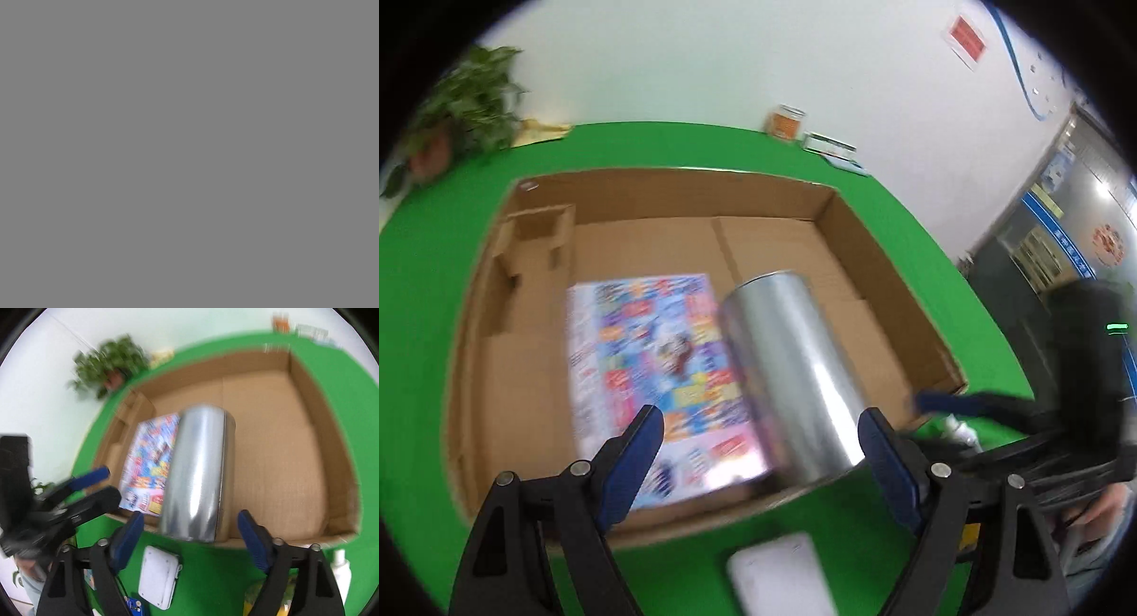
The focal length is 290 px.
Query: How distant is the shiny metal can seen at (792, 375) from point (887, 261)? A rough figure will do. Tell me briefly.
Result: Just about 239mm.
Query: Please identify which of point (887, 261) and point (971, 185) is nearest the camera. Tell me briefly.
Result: That's point (887, 261).
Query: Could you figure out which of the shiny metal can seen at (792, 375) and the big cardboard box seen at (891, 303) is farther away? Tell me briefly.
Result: It's the big cardboard box.
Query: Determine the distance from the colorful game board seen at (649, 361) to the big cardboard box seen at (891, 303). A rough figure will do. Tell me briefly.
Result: Approximately 289mm.
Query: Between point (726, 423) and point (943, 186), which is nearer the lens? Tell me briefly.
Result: I'd say point (726, 423).
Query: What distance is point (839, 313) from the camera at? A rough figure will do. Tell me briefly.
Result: Close to 353mm.
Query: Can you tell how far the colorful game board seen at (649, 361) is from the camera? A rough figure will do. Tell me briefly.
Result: Around 201mm.
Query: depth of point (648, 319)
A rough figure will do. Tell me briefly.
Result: Approximately 220mm.
